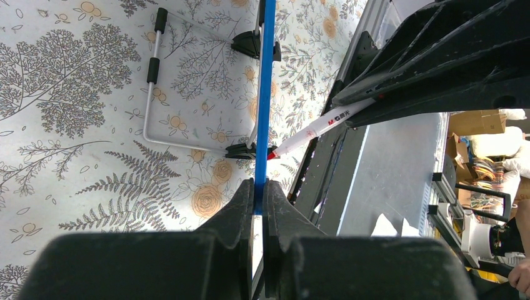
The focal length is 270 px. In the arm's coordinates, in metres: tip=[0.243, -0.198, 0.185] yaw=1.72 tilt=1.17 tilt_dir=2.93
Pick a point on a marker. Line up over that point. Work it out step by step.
Marker: at (339, 114)
Spot straight below the gripper: (157, 190)
Offset right in the image ≈ 0.043 m
Offset up in the image ≈ 0.045 m
Image right, in the arm's axes = (cos(yaw), sin(yaw)) = (cos(1.72), sin(1.72)) = (-0.149, 0.989)
Image up, in the arm's axes = (-sin(yaw), cos(yaw)) = (-0.989, -0.149)
Move = offset right × image right + offset up × image up = 0.043 × (-0.149, 0.989) + 0.045 × (-0.989, -0.149) = (-0.051, 0.036) m
Goal = tip + move = (0.243, -0.198) + (-0.051, 0.036) = (0.192, -0.162) m
Distance to move = √((-0.051)² + 0.036²) = 0.062 m
Lined up before the move (within 0.02 m)? 0.062 ≥ 0.02, so no
